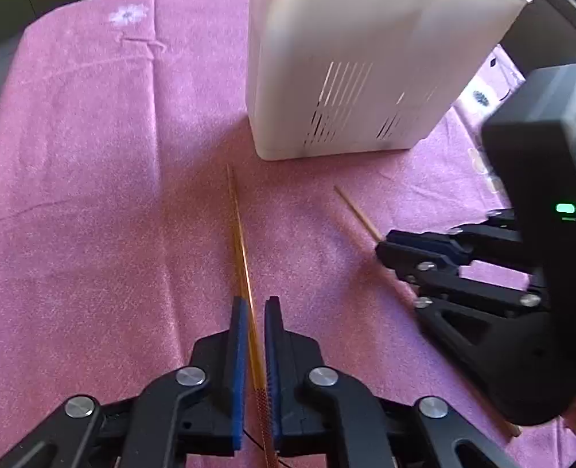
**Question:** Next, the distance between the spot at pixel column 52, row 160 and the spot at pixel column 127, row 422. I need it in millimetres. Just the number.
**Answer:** 228

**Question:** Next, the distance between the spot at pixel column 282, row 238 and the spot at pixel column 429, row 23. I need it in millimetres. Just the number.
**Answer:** 151

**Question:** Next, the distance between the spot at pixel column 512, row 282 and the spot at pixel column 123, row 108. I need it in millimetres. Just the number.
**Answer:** 336

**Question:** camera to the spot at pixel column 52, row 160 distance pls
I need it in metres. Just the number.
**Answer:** 0.216

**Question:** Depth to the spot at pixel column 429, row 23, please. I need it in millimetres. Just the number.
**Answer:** 137

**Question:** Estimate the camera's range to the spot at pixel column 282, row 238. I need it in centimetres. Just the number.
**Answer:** 22.2

